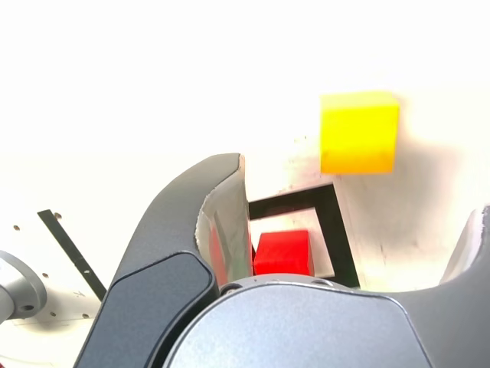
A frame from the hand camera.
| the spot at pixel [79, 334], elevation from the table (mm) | 0 |
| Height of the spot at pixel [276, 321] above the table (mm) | 173 |
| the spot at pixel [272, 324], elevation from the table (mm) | 174 |
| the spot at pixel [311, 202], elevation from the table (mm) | 0 |
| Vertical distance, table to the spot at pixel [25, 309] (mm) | 18 |
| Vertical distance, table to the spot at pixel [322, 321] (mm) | 172 |
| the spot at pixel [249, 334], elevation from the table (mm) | 176 |
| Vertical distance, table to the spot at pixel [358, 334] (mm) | 173 |
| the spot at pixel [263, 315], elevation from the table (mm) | 172 |
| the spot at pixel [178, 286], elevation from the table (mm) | 166 |
